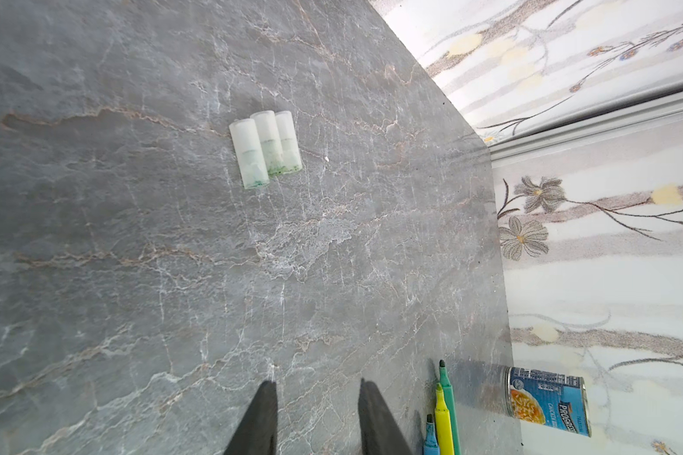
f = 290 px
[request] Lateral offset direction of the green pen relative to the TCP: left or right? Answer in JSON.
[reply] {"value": "right"}
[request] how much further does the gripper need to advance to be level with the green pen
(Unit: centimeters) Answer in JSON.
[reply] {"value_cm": 16.6}
